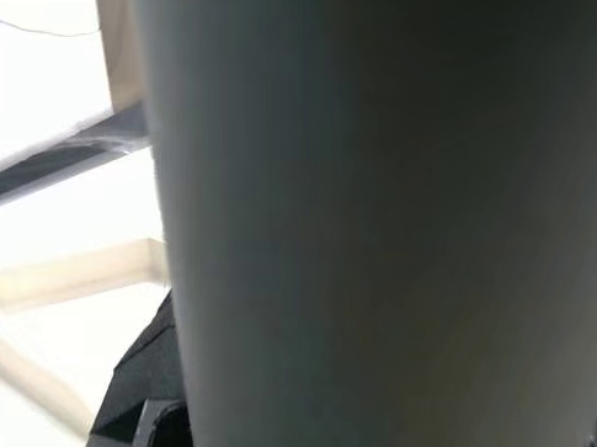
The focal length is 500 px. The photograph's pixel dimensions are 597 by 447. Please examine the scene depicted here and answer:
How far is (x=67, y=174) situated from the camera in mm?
467

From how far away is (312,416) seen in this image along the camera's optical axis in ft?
0.180

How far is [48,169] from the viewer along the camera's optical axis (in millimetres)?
479

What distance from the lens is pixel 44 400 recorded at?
9.31 inches

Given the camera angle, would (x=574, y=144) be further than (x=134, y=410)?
No

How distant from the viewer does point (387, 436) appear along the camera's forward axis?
5.4 centimetres

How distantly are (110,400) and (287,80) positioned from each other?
5.1 centimetres

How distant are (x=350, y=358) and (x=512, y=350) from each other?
0.051 feet

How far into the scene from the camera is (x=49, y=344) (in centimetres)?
25.9

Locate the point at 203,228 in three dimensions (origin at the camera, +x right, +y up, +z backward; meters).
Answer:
(-0.010, 0.000, -0.050)

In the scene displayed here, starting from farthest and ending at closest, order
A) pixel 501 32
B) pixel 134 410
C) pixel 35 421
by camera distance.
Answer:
pixel 35 421, pixel 134 410, pixel 501 32

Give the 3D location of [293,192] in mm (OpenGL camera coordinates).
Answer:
(0, 3, -44)

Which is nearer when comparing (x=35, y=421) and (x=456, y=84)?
(x=456, y=84)

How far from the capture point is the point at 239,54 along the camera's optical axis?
0.136 feet

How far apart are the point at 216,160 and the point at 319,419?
3.0cm

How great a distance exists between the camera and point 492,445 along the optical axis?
55 millimetres

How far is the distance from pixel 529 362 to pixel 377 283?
0.72 inches

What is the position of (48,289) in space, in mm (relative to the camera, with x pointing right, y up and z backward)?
(-149, -40, -292)

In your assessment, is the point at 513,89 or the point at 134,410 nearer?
the point at 513,89

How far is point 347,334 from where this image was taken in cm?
4.8

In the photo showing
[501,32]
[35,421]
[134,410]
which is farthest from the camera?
[35,421]
